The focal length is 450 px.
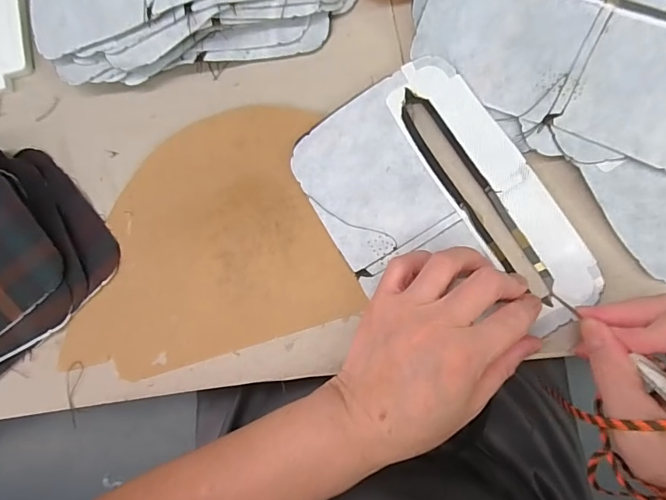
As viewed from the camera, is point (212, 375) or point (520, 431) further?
point (520, 431)

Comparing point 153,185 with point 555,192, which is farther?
point 153,185

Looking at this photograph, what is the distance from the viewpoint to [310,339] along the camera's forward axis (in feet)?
0.986

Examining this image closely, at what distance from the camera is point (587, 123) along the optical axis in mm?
279

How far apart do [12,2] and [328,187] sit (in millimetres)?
302

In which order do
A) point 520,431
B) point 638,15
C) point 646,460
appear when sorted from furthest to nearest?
1. point 520,431
2. point 638,15
3. point 646,460

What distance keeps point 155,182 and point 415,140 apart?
0.190 meters

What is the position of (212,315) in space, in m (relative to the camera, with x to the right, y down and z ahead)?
(-0.084, 0.046, 0.312)

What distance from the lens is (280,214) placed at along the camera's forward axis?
31.4 cm

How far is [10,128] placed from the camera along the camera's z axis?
35.7 centimetres

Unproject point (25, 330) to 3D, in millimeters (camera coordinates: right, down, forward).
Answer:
(-228, 60, 328)

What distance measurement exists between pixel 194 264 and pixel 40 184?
5.39 inches

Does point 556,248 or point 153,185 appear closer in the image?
point 556,248

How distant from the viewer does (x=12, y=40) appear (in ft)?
1.156

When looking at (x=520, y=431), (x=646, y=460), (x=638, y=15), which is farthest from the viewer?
(x=520, y=431)

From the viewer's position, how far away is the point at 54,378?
33.0 cm

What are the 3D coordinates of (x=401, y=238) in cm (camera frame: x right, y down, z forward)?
(4.5, -0.7, 29.6)

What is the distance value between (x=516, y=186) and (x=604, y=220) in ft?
0.188

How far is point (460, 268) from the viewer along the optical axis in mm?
257

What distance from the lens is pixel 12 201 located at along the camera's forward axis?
0.322m

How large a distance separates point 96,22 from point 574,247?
35.5 centimetres

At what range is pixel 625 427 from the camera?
8.85 inches

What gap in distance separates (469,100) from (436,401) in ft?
0.630
